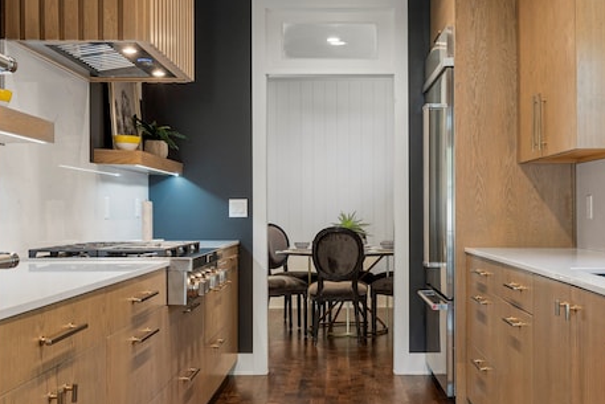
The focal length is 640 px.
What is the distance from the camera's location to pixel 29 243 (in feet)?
8.90

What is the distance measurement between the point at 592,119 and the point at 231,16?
8.75 feet

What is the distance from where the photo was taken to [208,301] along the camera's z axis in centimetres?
328

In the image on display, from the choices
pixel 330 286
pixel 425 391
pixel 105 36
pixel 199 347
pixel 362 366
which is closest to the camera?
pixel 105 36

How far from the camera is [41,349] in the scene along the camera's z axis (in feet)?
4.77

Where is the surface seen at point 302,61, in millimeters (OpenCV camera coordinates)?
(4, -947, 4372)

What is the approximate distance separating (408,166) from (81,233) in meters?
2.12

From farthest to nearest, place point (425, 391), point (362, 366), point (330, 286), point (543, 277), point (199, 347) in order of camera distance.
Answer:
point (330, 286) > point (362, 366) > point (425, 391) > point (199, 347) > point (543, 277)

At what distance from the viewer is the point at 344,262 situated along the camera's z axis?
5.33m

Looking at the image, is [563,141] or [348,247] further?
[348,247]

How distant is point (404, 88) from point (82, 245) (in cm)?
238

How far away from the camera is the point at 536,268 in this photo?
212cm

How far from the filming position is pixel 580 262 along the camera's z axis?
90.9 inches

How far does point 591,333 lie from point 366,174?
5610 mm

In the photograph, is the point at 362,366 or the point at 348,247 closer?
the point at 362,366

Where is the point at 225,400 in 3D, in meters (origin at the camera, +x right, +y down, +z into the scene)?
(-0.44, 1.15, 3.69)

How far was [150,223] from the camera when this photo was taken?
13.3 feet

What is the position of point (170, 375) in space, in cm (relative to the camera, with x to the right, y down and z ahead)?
(-52, 69, 255)

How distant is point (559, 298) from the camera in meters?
1.90

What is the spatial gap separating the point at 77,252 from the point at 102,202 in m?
1.04

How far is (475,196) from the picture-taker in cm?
338

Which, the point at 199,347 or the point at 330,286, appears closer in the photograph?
the point at 199,347

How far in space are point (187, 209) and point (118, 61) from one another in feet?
5.16
